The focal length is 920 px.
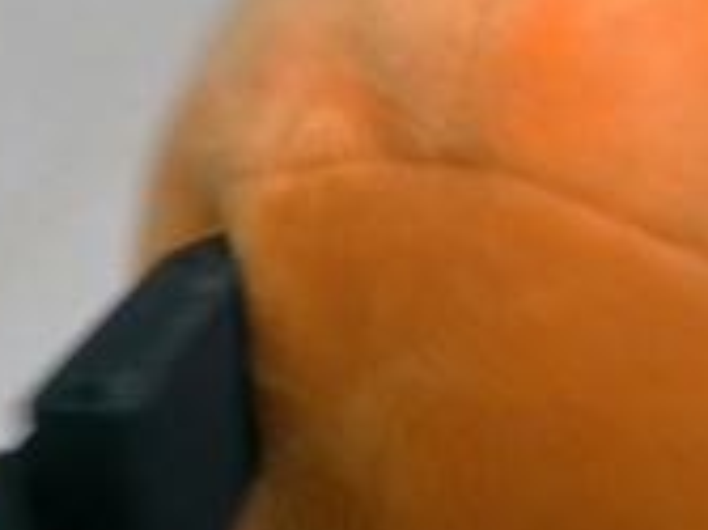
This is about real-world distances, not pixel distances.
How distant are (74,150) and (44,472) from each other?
0.505ft

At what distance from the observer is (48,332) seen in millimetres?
185

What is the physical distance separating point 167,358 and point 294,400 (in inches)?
0.78

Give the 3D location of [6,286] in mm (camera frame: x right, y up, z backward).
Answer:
(-67, -4, -193)

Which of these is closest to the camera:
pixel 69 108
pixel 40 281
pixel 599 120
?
pixel 599 120

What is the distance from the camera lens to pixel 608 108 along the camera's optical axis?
0.076 metres

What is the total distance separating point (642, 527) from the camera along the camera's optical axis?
0.251 feet

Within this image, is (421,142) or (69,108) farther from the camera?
(69,108)

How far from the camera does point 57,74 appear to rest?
0.743 feet

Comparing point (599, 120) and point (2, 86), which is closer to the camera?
point (599, 120)

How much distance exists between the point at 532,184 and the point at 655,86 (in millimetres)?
14

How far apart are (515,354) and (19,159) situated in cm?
16.2

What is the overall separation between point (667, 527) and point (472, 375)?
0.069ft

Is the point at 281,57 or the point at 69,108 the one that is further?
the point at 69,108

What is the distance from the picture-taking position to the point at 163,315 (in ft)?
0.261

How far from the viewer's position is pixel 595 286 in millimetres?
75

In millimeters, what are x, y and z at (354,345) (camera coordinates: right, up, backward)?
(0, -7, -85)

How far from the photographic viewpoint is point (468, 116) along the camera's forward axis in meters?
0.079

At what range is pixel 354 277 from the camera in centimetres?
8.5

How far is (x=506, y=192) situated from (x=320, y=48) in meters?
0.025

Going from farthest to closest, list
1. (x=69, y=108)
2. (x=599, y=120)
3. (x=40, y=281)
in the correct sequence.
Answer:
(x=69, y=108) > (x=40, y=281) > (x=599, y=120)

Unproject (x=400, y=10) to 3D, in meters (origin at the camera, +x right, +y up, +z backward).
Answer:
(0.004, 0.024, -0.085)

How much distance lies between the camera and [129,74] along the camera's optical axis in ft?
0.737
